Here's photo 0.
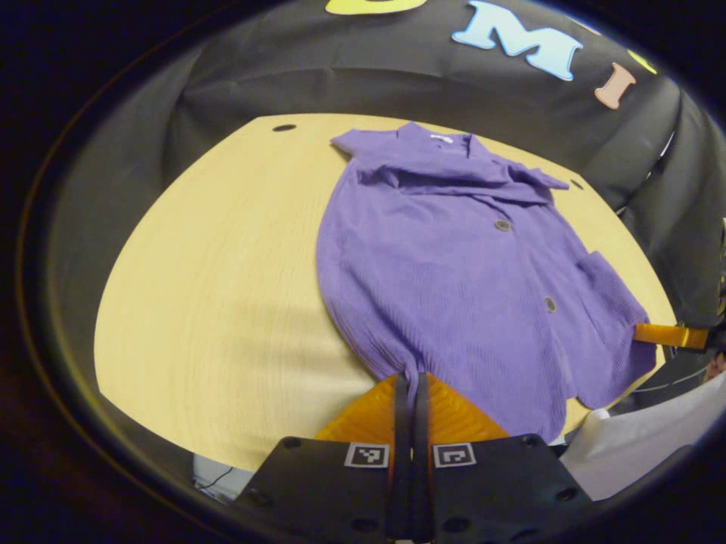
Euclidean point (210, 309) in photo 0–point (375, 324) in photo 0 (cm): 15.1
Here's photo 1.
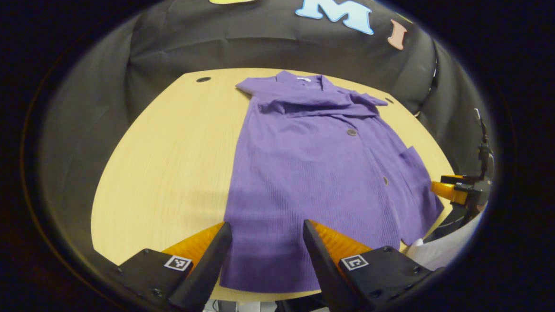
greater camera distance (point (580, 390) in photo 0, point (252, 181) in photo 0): point (252, 181) in photo 0
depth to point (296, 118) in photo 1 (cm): 29.4
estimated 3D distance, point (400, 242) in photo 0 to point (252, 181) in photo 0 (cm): 24.7
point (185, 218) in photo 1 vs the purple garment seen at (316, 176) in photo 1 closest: point (185, 218) in photo 1
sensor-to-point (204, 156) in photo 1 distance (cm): 21.3
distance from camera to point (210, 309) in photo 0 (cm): 18.6
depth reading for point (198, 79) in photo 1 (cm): 45.3
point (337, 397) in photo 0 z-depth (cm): 14.8
